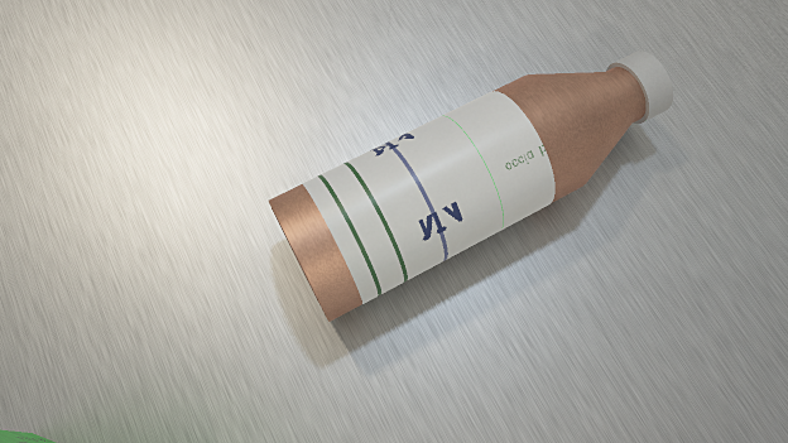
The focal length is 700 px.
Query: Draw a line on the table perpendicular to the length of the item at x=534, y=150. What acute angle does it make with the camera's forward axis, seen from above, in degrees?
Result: 28 degrees.
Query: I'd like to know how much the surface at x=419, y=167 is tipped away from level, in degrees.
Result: 6 degrees.
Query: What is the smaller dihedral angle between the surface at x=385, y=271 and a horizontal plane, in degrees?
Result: 62 degrees.
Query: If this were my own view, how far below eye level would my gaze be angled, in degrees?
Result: 71 degrees.
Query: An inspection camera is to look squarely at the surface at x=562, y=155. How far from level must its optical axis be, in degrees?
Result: 49 degrees.
